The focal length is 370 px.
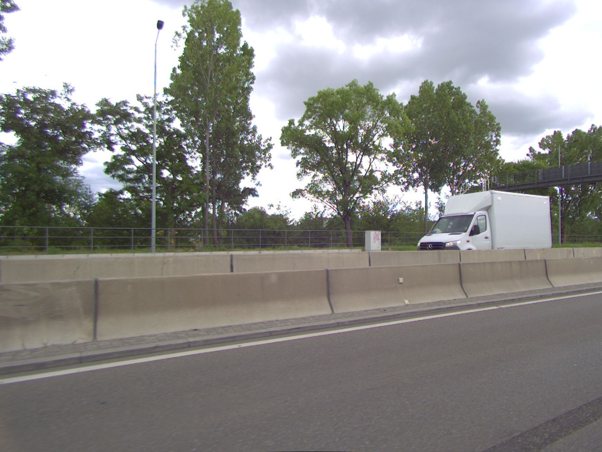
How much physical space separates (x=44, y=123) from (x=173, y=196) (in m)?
8.28

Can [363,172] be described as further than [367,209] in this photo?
No

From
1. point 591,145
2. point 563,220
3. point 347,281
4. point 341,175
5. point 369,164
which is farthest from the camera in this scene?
point 563,220

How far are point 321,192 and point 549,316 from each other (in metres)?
32.7

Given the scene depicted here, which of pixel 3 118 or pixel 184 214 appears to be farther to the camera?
pixel 184 214

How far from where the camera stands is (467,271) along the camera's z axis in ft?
27.3

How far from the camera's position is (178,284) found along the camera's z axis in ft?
17.3

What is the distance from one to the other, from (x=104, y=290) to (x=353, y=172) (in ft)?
101

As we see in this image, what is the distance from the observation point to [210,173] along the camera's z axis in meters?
27.2

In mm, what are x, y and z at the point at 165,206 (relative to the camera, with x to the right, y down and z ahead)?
(-9755, -1359, 27069)

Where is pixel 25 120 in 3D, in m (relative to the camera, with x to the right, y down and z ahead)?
(-15.24, -5.62, 21.11)

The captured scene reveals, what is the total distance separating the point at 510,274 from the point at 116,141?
25.3 m

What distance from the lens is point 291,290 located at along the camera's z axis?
20.2ft

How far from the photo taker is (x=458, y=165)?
4179 centimetres

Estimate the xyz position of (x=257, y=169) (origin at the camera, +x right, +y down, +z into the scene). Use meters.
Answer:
(-3.55, -4.46, 30.82)

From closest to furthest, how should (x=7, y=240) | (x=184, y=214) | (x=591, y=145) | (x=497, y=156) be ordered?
(x=7, y=240) < (x=184, y=214) < (x=497, y=156) < (x=591, y=145)

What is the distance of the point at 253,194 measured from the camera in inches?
1181

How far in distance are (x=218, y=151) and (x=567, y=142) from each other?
54944 mm

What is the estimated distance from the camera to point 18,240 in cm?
2092

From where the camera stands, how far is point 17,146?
21.1 m

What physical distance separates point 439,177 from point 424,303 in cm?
3568

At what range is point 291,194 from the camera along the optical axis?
131ft
